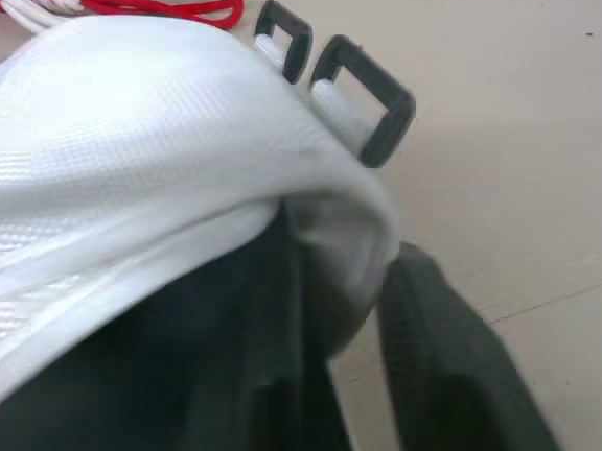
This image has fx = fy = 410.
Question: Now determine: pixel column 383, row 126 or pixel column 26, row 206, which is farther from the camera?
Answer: pixel column 383, row 126

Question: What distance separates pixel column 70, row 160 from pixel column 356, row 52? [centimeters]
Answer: 7.3

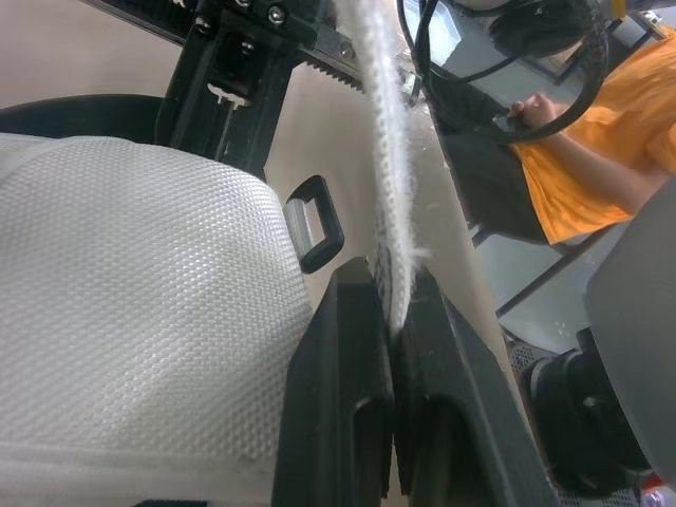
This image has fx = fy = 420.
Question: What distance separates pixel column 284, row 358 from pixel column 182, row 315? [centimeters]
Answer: 2.1

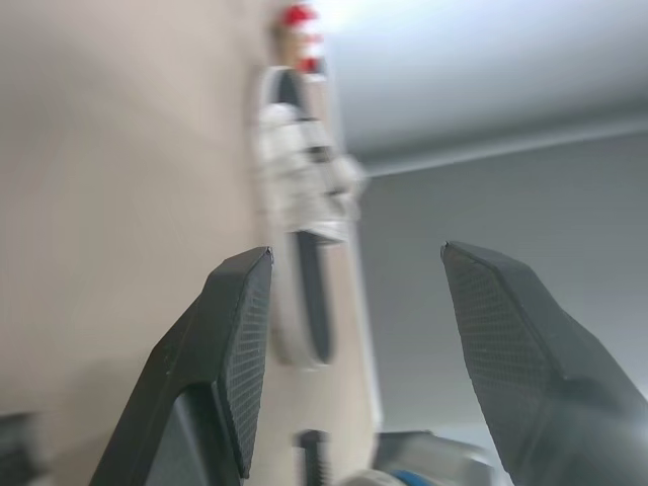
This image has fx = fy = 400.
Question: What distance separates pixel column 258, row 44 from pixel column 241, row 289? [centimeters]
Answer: 35.1

